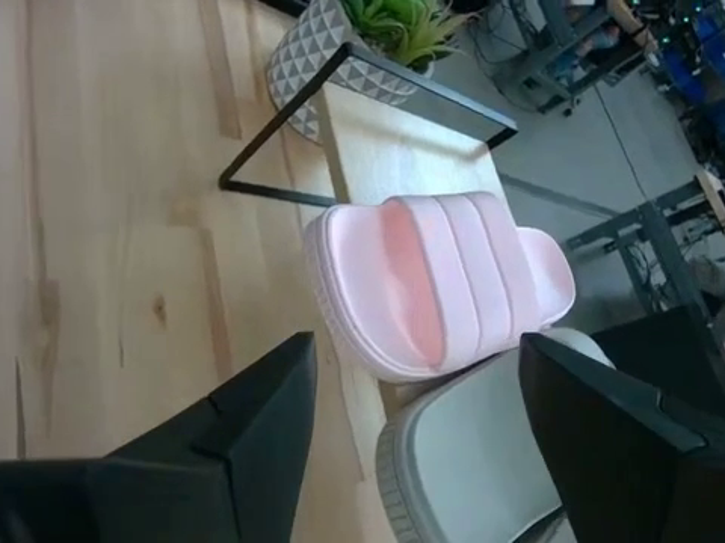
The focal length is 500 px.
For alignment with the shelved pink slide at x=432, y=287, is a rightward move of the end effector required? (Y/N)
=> Y
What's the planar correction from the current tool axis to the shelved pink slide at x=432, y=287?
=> 1.4 cm to the right, then 4.2 cm down.
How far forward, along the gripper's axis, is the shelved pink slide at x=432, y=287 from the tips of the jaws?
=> Roughly 13.6 cm.
